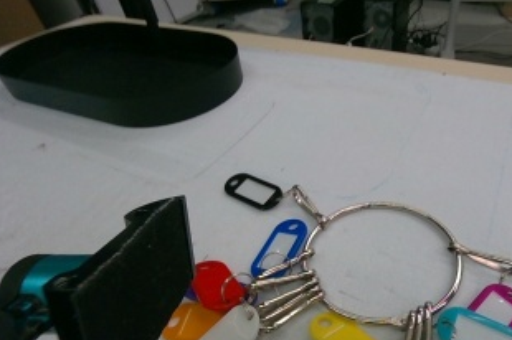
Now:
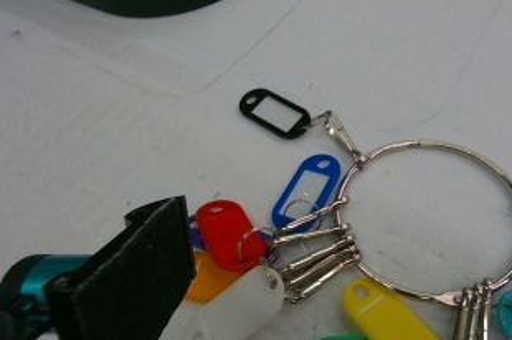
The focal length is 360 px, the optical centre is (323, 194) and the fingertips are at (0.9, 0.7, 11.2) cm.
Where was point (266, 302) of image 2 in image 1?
[244, 332]
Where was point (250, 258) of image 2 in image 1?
[231, 299]
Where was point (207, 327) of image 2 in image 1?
out of view
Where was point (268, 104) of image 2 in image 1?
[248, 185]
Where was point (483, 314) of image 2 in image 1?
[425, 330]
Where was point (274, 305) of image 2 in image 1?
[251, 333]
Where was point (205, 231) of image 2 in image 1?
[195, 284]
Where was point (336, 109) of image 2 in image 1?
[302, 184]
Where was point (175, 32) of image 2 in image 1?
[173, 136]
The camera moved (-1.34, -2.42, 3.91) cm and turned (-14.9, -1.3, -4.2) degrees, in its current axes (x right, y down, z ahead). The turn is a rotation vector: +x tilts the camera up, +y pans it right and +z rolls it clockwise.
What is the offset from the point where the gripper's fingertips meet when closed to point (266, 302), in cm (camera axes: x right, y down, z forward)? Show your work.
Match in image 1: (244, 332)
Lens distortion: small
Without the rotation = (244, 332) rotated by (14.9, 1.3, 4.2) degrees = (251, 227)
Parallax in y = 227 - 302 = -75 px
Pixels from centre = 227 - 194 = 33 px
Depth = (focal length × move down - pixels from centre × move ahead) / parallax = (360 × (-2.42) - 33 × 3.91) / (-75) = (-871.2 - 129.03) / (-75) = -1000.23 / (-75) = 13.3 cm
Right of the camera = (x - centre x) × depth / focal length = (266 - 323) × 13.3 / 360 = -2.1 cm
Down from the camera = (y - centre y) × depth / focal length = (302 - 194) × 13.3 / 360 = 4.0 cm
From the fingertips = (right, down, depth) - fingertips = (-2.1, 4.0, 13.3) - (0.9, 0.7, 11.2) = (-3.0, 3.3, 2.1) cm
Is that point where the fingertips would close? no
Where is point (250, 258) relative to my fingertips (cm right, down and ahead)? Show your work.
Match in image 1: (231, 299)
Lens distortion: small
Without the rotation = (231, 299) rotated by (14.9, 1.3, 4.2) degrees = (239, 196)
Parallax in y = 196 - 258 = -62 px
Pixels from centre = 196 - 194 = 2 px
Depth = (focal length × move down - pixels from centre × move ahead) / parallax = (360 × (-2.42) - 2 × 3.91) / (-62) = (-871.2 - 7.82) / (-62) = -879.02 / (-62) = 14.2 cm
Right of the camera = (x - centre x) × depth / focal length = (250 - 323) × 14.2 / 360 = -2.9 cm
Down from the camera = (y - centre y) × depth / focal length = (258 - 194) × 14.2 / 360 = 2.5 cm
From the fingertips = (right, down, depth) - fingertips = (-2.9, 2.5, 14.2) - (0.9, 0.7, 11.2) = (-3.8, 1.8, 3.0) cm
Is that point where the fingertips would close? no
